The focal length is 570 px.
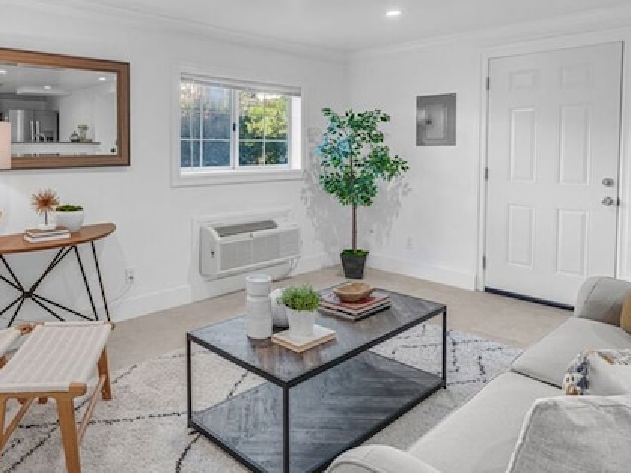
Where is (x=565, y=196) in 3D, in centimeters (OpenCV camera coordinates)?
(190, -30, 466)

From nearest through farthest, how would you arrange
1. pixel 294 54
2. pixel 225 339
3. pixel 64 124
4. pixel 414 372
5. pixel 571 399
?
pixel 571 399
pixel 225 339
pixel 414 372
pixel 64 124
pixel 294 54

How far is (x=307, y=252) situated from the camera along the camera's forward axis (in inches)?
226

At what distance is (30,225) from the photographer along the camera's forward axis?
355 cm

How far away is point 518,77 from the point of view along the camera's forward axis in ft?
15.8

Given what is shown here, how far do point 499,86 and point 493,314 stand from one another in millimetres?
1863

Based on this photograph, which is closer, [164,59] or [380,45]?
[164,59]

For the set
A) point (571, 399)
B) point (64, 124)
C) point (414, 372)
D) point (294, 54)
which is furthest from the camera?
point (294, 54)

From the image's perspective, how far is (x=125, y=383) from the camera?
2.94 meters

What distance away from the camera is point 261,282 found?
7.57ft

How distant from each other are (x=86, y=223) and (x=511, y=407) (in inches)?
119

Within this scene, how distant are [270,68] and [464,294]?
2581 millimetres

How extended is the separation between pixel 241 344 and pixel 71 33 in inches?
100

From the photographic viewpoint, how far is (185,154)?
468 cm

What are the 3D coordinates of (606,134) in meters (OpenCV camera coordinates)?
(2.07, -0.72, 4.42)

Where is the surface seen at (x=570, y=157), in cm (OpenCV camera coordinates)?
(190, -59, 460)

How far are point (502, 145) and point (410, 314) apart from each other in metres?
2.67

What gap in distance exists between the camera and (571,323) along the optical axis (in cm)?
266

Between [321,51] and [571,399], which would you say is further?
[321,51]

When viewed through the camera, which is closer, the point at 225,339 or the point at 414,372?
the point at 225,339

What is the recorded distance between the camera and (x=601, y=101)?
14.5 ft

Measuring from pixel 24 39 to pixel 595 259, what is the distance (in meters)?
4.26

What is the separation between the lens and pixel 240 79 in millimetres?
4848
